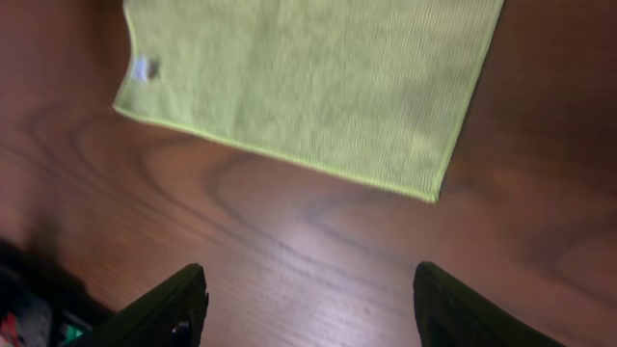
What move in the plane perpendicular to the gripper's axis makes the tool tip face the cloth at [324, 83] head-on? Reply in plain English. Centering the claw on the cloth means moving it 12 mm right and 36 mm up.
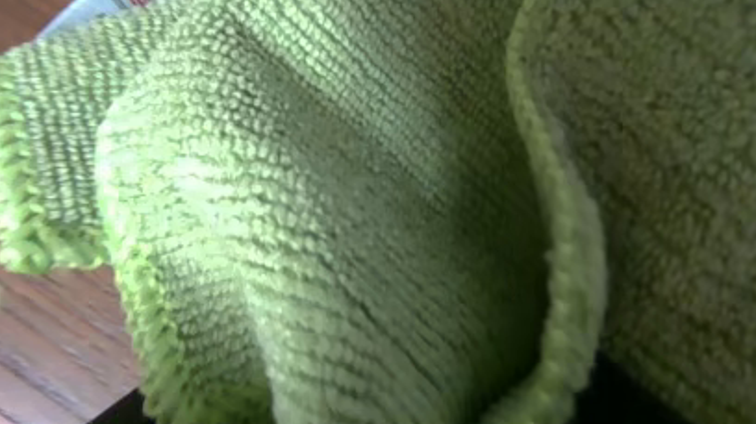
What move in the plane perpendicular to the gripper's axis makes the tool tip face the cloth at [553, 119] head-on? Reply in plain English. Centering the claw on the cloth at [553, 119] means moving it 22 mm right and 43 mm up.
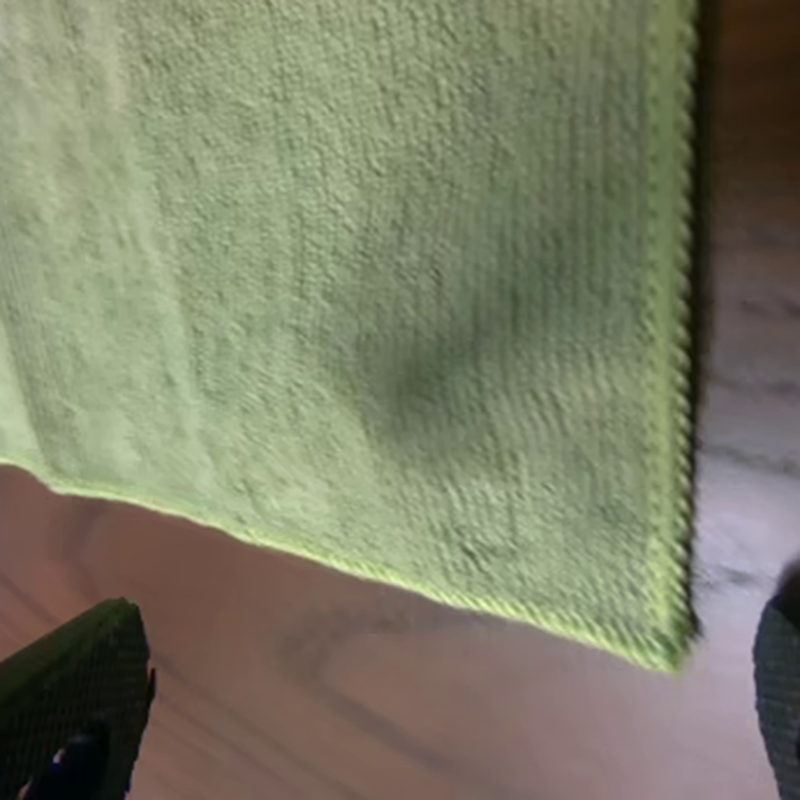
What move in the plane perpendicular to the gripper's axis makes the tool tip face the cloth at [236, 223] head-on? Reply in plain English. Centering the claw on the cloth means moving it 36 mm left and 42 mm up.
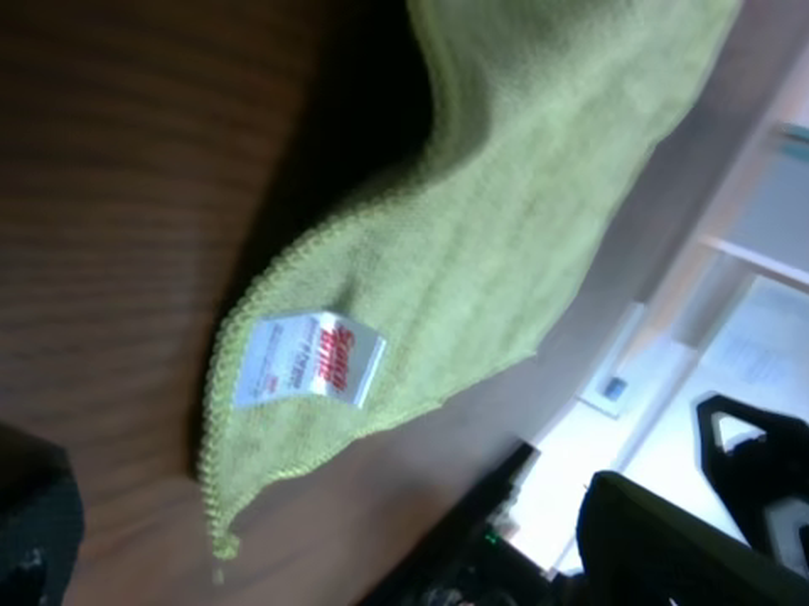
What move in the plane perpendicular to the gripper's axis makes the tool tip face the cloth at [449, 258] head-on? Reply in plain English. Centering the claw on the cloth means moving it 39 mm right and 10 mm up.
